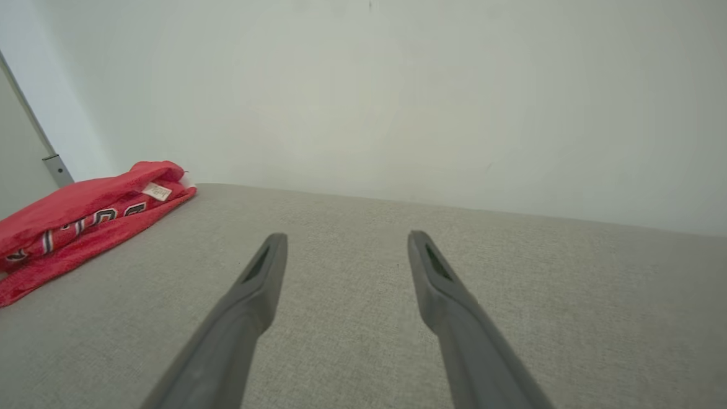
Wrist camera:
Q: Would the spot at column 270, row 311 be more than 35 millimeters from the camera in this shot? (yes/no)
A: Yes.
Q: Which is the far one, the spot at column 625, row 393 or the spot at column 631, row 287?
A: The spot at column 631, row 287.
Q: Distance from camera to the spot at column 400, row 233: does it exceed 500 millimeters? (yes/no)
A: No.
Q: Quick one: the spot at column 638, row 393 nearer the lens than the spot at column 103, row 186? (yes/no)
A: Yes.
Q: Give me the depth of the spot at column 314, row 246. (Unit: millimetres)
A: 315 millimeters.
